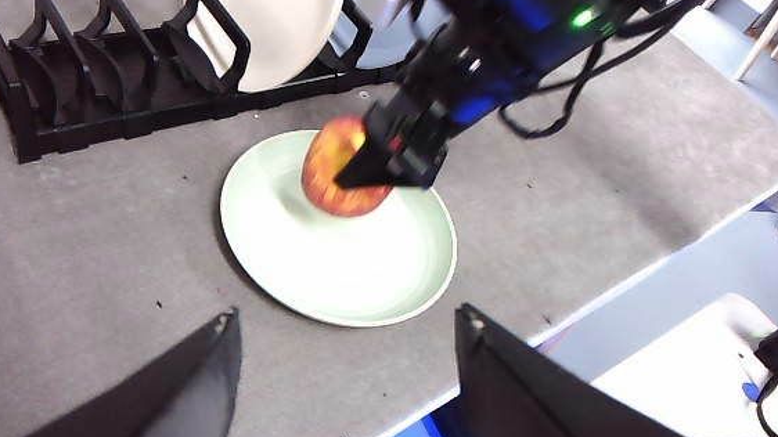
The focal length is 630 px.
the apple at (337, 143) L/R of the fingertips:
left
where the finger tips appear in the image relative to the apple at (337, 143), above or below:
below
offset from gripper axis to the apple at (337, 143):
left: 0.4 in, down: 2.1 in
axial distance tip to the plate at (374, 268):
14.0 in
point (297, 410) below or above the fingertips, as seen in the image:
below
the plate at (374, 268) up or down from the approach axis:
down
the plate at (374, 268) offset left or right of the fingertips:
right: 0.8 in
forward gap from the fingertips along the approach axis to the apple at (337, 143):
13.6 in
